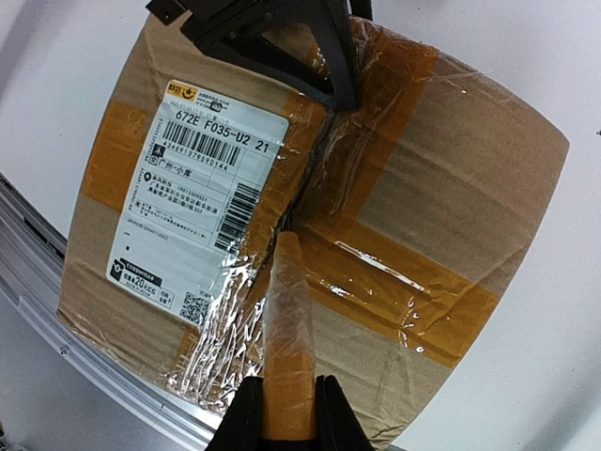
1. Report the depth value at the point at [117, 292].
About 18.0 centimetres.
2. which of the point at [260, 433] and the point at [95, 77] does the camera see from farther away
The point at [95, 77].
3. What's the camera depth reading for the point at [207, 280]?
About 17.3 centimetres.
4. How far is the point at [502, 91] located from the point at [117, 292]?
About 25.2 centimetres.
5. Next: depth of the point at [34, 205] minus depth of the point at [502, 91].
About 13.0 centimetres.
6. What depth would a depth sensor at the camera report for the point at [306, 340]?
About 9.3 centimetres.
7. Using depth, how far is the point at [306, 340] from the point at [34, 205]?
About 33.5 centimetres.
